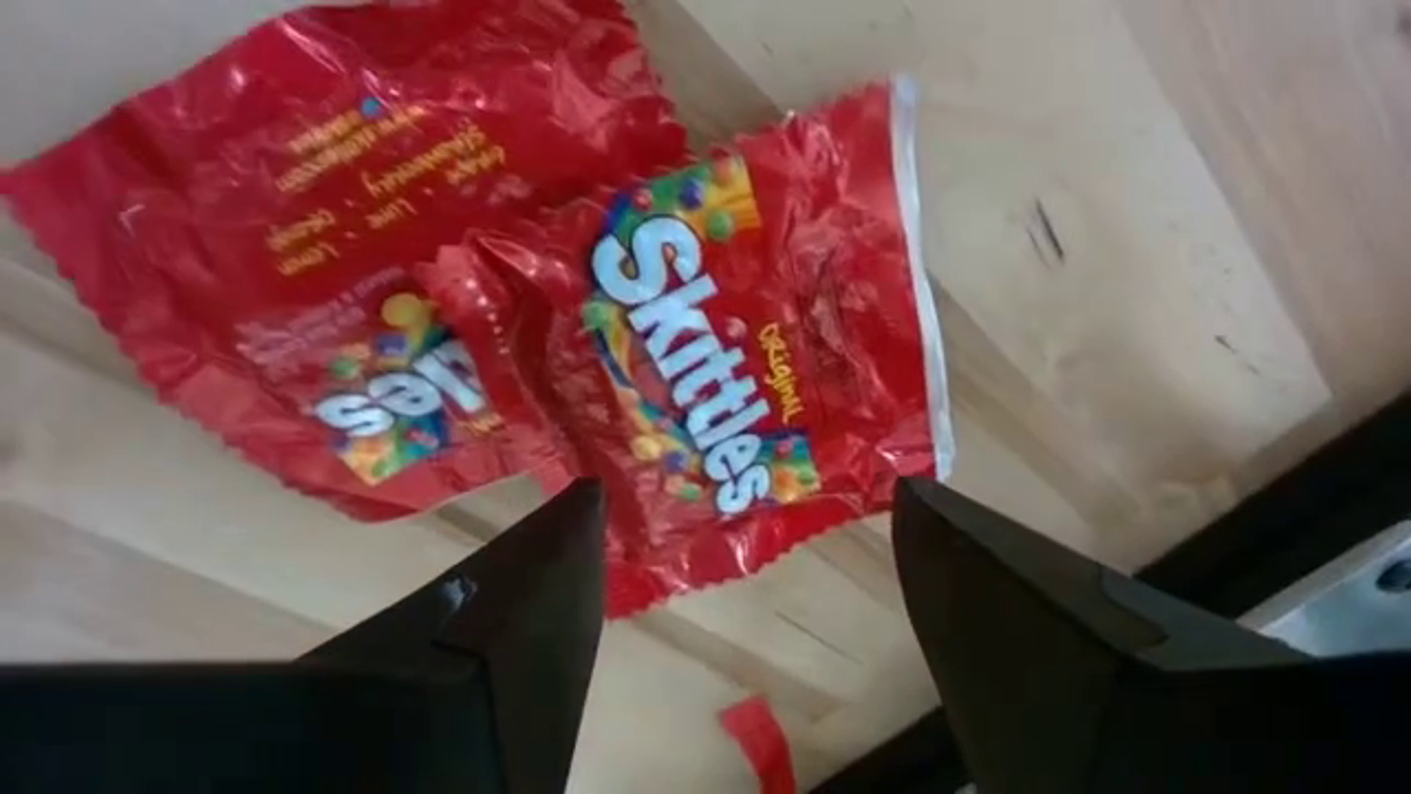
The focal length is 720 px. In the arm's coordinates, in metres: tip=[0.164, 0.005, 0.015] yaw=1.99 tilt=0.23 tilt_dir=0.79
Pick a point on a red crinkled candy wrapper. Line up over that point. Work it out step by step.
Red crinkled candy wrapper: at (693, 320)
Spot straight below the gripper: (758, 449)
Offset right in the image ≈ -0.011 m
Offset up in the image ≈ 0.025 m
Image right, in the arm's axes = (cos(yaw), sin(yaw)) = (cos(1.99), sin(1.99)) = (-0.407, 0.913)
Image up, in the arm's axes = (-sin(yaw), cos(yaw)) = (-0.913, -0.407)
Move = offset right × image right + offset up × image up = -0.011 × (-0.407, 0.913) + 0.025 × (-0.913, -0.407) = (-0.018, -0.020) m
Target = tip + move = (0.164, 0.005) + (-0.018, -0.020) = (0.146, -0.015) m
Distance to move = √((-0.018)² + (-0.020)²) = 0.027 m
Already lined up (within 0.02 m)? 0.027 ≥ 0.02, so no
